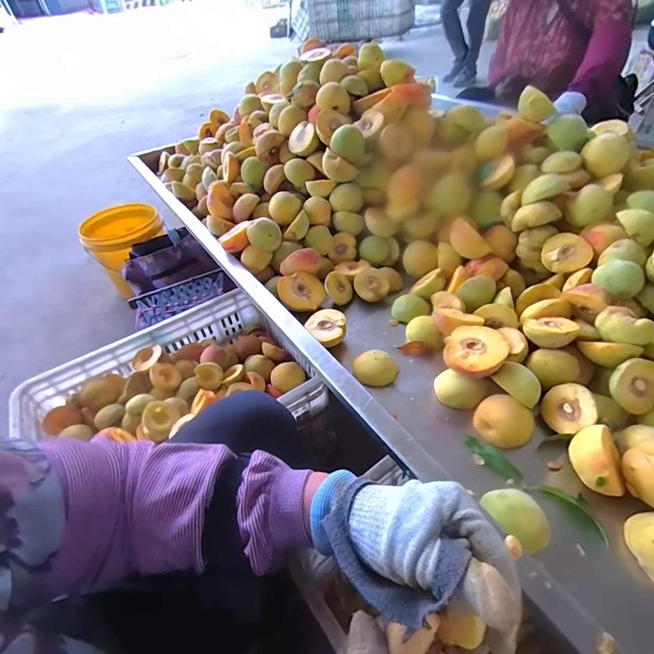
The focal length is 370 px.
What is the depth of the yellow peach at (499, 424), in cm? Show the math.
Endpoints: (472, 421), (534, 421)
Physical span ≈ 7.3 cm
Span in the image = 534 − 472 = 62 px
Distance from the camera = focal length × physical span / span in the image = 370 × 7.3 / 62 = 43.6 cm
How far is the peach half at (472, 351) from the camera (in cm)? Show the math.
Endpoints: (442, 351), (509, 351)
Physical span ≈ 8.3 cm
Span in the image = 509 − 442 = 67 px
Distance from the camera = focal length × physical span / span in the image = 370 × 8.3 / 67 = 45.8 cm
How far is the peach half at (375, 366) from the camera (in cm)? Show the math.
Endpoints: (351, 368), (399, 368)
Physical span ≈ 6.4 cm
Span in the image = 399 − 351 = 48 px
Distance from the camera = focal length × physical span / span in the image = 370 × 6.4 / 48 = 49.3 cm
